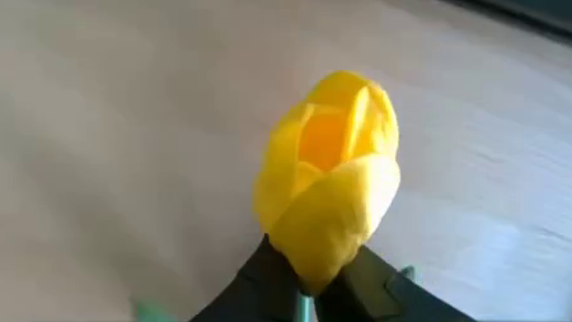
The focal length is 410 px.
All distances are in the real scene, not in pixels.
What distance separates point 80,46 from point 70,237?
0.194 feet

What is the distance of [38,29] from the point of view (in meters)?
0.112

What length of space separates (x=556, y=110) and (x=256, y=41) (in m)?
0.091

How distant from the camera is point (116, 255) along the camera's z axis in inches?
5.04

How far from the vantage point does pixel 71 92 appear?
4.59 inches

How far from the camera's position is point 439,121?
12.6 cm

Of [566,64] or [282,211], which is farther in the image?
[566,64]

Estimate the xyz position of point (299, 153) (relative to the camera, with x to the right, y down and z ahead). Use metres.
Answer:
(0.003, -0.002, 0.093)

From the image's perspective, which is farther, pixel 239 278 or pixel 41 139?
pixel 41 139

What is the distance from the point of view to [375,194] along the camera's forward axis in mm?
87

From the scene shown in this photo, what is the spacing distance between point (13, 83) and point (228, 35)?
64 millimetres

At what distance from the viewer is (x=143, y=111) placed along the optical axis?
119 mm

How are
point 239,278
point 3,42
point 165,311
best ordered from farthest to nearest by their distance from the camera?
point 165,311
point 3,42
point 239,278

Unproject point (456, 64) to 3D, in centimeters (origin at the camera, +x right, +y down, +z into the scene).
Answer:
(4.9, -2.8, 12.3)

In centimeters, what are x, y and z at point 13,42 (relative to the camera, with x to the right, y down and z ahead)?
(-7.8, -3.4, 11.2)

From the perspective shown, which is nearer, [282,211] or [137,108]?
[282,211]

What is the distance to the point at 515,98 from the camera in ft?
0.413

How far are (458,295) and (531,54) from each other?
0.078 metres

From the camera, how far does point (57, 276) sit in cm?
12.8

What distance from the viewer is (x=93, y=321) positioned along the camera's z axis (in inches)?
5.22

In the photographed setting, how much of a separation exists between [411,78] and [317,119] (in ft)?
0.141

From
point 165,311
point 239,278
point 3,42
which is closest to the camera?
point 239,278

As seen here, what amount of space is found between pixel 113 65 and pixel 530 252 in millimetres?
143
